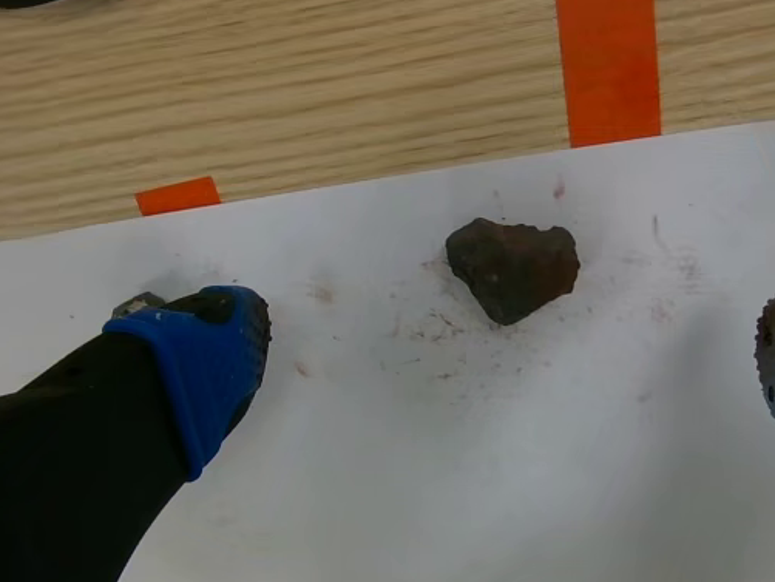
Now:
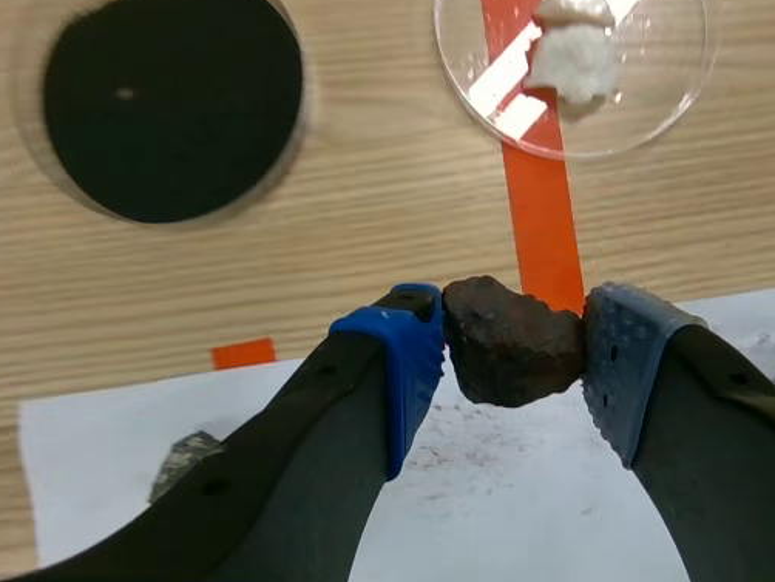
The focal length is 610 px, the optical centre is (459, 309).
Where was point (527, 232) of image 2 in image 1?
[577, 4]
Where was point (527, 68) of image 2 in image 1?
out of view
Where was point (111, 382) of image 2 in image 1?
[18, 239]
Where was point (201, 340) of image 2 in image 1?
[117, 181]
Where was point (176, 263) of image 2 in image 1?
[65, 70]
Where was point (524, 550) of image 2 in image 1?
[556, 445]
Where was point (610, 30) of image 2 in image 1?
out of view
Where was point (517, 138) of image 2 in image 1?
out of view
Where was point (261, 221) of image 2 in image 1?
out of view
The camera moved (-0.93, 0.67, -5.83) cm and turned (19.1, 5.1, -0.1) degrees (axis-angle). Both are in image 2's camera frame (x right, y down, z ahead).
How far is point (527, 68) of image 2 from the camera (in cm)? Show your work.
In image 1: out of view, so can't triangulate
Depth by eye ≈ 20.1 cm
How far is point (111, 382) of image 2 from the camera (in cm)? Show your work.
In image 1: (18, 239)
Lens distortion: small
Corrected for the turn = (18, 239) rotated by (-19.1, -5.1, 0.1) degrees = (-80, 447)
Disparity in x = -80 - 111 = -191 px
Pixels from centre = -80 - 459 = -539 px
Depth = (focal length * move right - pixels from centre * move ahead) / disparity = (610 * (-0.93) - (-539) * (-5.83)) / (-191) = (-567.3 - 3142.37) / (-191) = -3709.67 / (-191) = 19.4 cm
